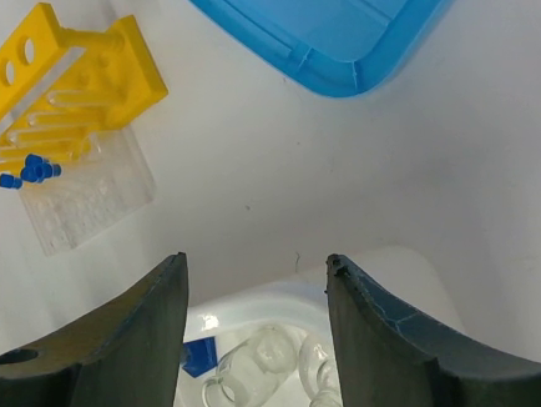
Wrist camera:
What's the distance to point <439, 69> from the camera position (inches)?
approximately 12.1 in

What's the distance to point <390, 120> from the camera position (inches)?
approximately 12.9 in

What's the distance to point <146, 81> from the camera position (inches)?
approximately 16.2 in

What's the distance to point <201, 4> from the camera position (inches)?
approximately 14.5 in

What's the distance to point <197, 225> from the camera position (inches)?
approximately 16.8 in

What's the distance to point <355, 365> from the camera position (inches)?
approximately 4.2 in

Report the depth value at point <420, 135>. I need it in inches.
approximately 12.6 in

